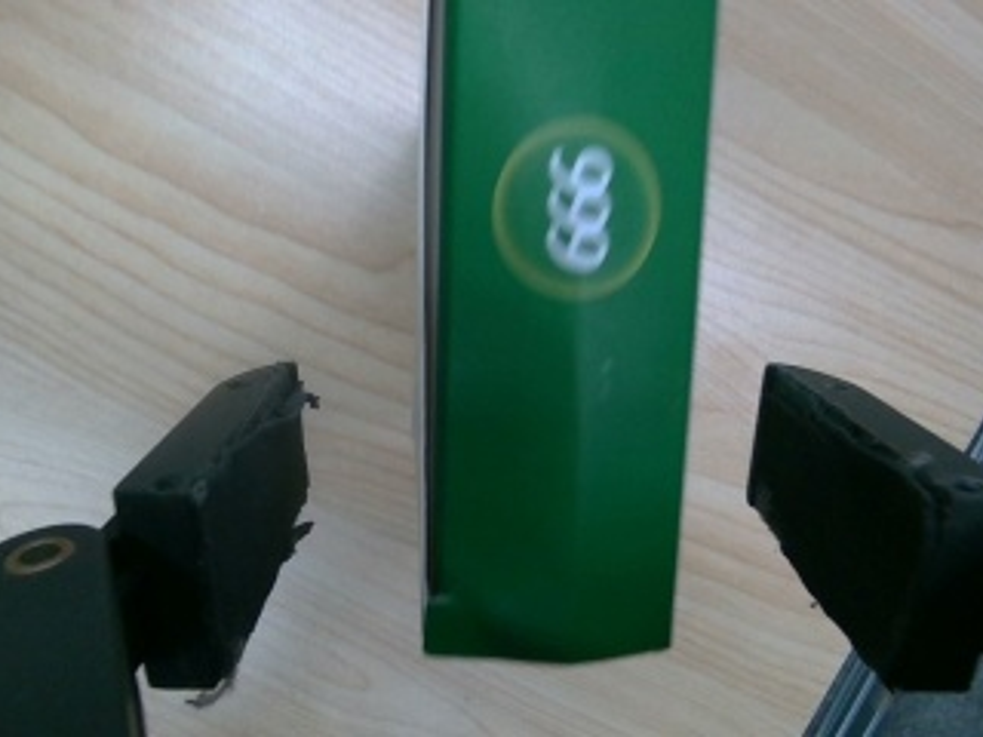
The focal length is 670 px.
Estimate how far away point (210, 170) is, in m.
0.193
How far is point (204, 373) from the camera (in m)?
0.199
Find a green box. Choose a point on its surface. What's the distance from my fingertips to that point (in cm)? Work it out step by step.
Where the fingertips would meet: pixel (527, 406), depth ≈ 11.2 cm
Green box: pixel (569, 87), depth ≈ 6.2 cm
Forward = object depth − fingertip depth = 6.2 − 11.2 = -5.0 cm
Right of the fingertips ≈ 0.0 cm
Down from the fingertips ≈ -3.3 cm
Straight-line distance = √(forward² + right² + down²) = √((-5.0)² + 0.0² + (-3.3)²) = 6.0 cm
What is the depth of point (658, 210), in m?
0.064
